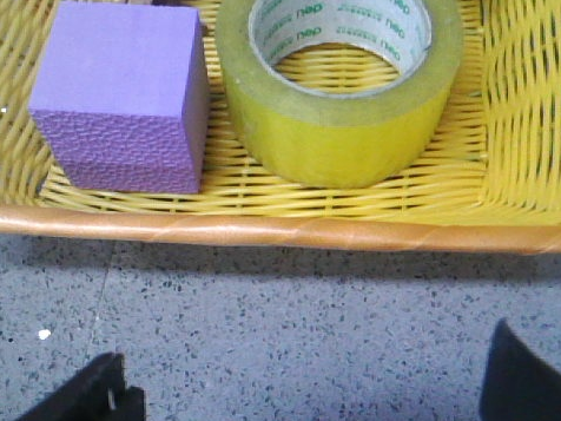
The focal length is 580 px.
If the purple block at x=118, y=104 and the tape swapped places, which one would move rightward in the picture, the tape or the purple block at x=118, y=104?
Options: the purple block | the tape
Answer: the purple block
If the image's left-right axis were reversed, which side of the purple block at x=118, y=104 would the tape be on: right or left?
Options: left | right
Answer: left
